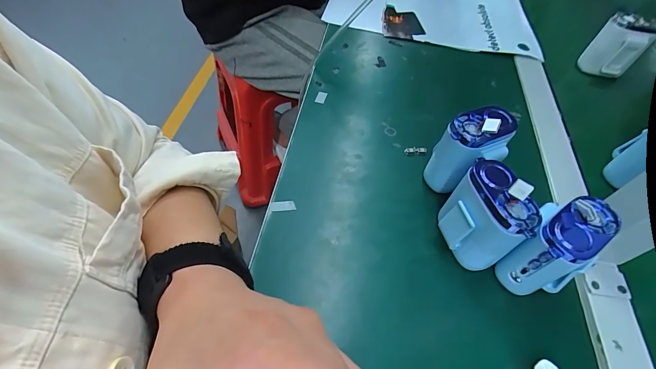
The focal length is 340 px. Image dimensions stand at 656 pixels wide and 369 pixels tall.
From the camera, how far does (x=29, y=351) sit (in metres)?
0.142

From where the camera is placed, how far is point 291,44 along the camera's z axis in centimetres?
71.0

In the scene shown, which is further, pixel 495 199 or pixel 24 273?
pixel 495 199

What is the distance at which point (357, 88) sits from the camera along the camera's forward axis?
0.455m

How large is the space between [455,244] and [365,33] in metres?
0.369

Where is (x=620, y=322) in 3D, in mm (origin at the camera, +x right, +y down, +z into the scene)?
(253, 120, 293)

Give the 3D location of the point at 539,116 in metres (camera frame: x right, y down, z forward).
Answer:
(0.282, -0.091, 0.452)

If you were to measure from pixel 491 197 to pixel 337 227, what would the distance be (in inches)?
5.37

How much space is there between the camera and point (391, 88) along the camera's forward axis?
1.482 feet

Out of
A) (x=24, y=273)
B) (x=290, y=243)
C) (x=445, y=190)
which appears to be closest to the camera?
(x=24, y=273)

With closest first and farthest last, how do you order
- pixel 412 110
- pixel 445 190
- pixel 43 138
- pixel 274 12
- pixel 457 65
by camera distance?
pixel 43 138
pixel 445 190
pixel 412 110
pixel 457 65
pixel 274 12

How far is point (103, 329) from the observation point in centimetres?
16.6

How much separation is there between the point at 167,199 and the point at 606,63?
614 mm

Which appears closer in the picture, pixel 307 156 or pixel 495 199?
pixel 495 199

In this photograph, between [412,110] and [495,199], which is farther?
[412,110]

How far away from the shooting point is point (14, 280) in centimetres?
14.5

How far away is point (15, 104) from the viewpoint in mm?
173

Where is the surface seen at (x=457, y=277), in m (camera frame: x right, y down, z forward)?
(0.119, 0.085, 0.311)

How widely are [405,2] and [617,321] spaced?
0.622 meters

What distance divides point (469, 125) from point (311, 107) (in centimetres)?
19.2

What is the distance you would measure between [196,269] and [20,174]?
9.3 centimetres

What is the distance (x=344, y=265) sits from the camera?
0.301 metres

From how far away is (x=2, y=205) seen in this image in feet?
0.494
